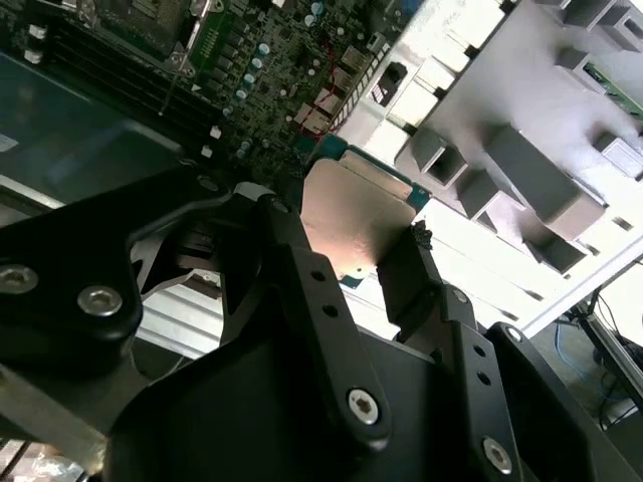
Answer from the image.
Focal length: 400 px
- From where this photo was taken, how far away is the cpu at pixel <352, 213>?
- About 5.7 in.
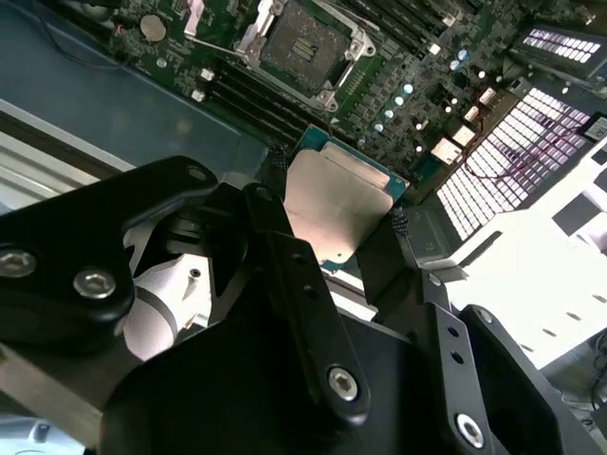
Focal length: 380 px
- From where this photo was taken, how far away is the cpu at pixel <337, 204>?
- About 5.7 in.
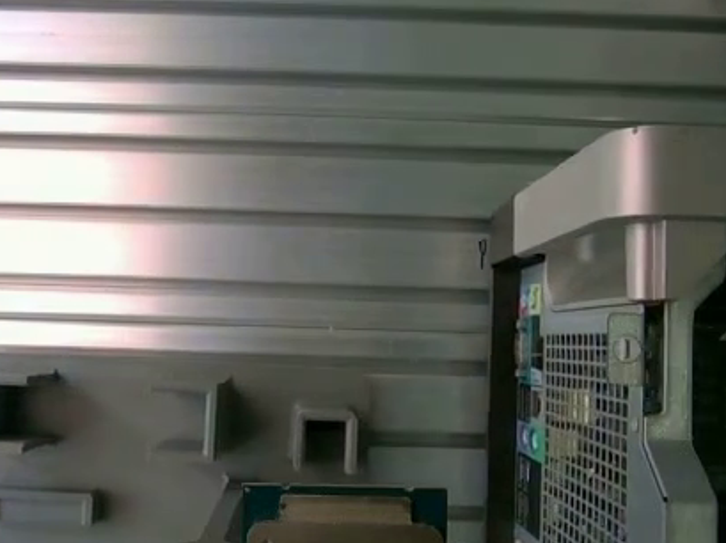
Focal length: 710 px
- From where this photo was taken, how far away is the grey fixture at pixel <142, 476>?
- About 14.4 in.
